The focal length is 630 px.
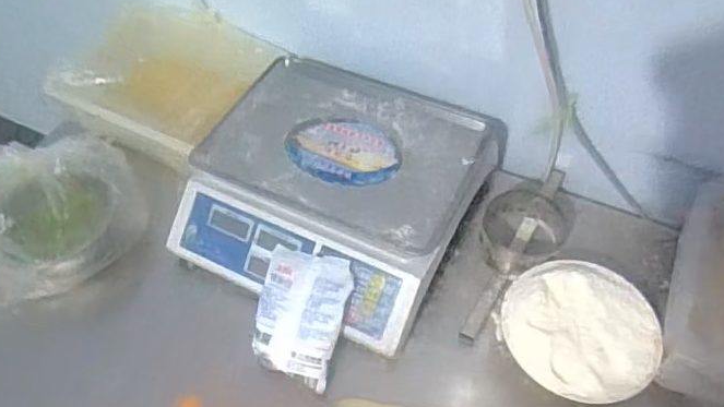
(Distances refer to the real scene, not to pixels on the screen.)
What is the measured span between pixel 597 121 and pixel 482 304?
27.2 cm

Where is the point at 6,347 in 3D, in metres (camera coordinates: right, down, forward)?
(-0.442, 0.179, 0.784)

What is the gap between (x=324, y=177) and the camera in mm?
758

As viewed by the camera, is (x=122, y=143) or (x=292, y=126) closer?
(x=292, y=126)

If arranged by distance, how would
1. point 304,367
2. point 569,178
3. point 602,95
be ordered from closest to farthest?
point 304,367 < point 602,95 < point 569,178

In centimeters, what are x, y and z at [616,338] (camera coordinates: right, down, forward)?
(27.3, 14.6, 67.8)

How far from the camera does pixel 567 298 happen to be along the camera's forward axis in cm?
69.1

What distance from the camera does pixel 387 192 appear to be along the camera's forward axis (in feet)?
2.415

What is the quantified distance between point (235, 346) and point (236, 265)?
12.4 centimetres

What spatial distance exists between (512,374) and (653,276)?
0.226m

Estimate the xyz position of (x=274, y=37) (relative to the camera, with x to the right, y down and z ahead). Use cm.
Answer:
(-13.7, -26.1, 98.9)

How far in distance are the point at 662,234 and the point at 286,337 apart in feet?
1.608

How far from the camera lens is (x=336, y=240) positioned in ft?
2.386

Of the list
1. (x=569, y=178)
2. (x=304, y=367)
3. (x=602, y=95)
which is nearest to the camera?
(x=304, y=367)

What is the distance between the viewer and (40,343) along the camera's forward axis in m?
0.792

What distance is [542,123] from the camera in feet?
2.719

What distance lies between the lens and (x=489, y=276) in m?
0.787

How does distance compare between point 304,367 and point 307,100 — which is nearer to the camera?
point 304,367

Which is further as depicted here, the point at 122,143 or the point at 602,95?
the point at 122,143

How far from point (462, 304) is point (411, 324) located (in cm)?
8.5

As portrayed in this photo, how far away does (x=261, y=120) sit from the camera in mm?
818

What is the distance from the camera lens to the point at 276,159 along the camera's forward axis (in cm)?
78.1

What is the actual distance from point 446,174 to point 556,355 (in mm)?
240
